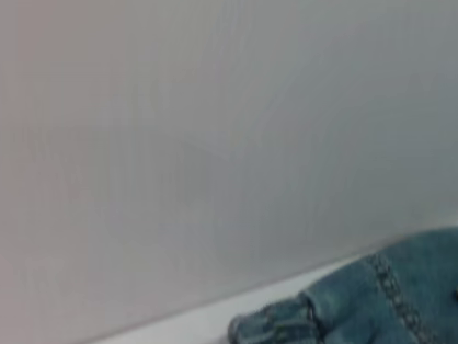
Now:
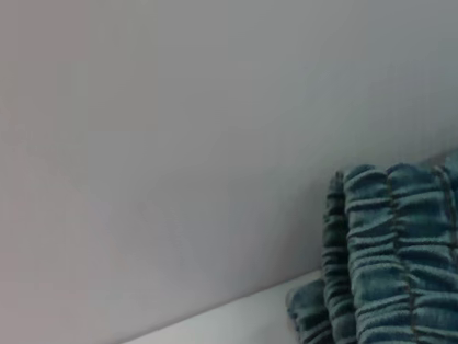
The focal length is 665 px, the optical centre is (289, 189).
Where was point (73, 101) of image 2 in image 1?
[90, 157]
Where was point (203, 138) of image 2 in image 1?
[185, 191]
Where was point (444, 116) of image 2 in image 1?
[372, 184]
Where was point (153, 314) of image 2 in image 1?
[107, 331]
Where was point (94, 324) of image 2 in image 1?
[55, 338]
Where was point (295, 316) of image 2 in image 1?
[234, 339]
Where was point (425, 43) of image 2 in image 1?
[369, 129]
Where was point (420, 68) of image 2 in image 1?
[362, 147]
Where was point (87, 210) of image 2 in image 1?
[75, 243]
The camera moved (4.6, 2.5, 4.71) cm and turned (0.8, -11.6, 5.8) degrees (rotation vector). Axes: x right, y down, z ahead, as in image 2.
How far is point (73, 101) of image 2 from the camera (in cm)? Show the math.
In image 1: (90, 157)
Lens distortion: small
With the camera's turn undone = (90, 157) rotated by (-0.8, 11.6, -5.8) degrees = (228, 180)
Shift in x = 228 - 73 = 155 px
Pixels from centre = 228 - 289 = -61 px
Depth = (focal length * move right - pixels from centre * move ahead) / shift = (665 * 4.6 - (-61) * 4.71) / 155 = (3059 - (-287.31)) / 155 = 3346.31 / 155 = 21.6 cm
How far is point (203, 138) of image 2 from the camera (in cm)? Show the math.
In image 1: (185, 191)
Lens distortion: small
With the camera's turn undone = (185, 191) rotated by (-0.8, 11.6, -5.8) degrees = (321, 204)
Shift in x = 321 - 203 = 118 px
Pixels from centre = 321 - 289 = 32 px
Depth = (focal length * move right - pixels from centre * move ahead) / shift = (665 * 4.6 - 32 * 4.71) / 118 = (3059 - 150.72) / 118 = 2908.28 / 118 = 24.6 cm
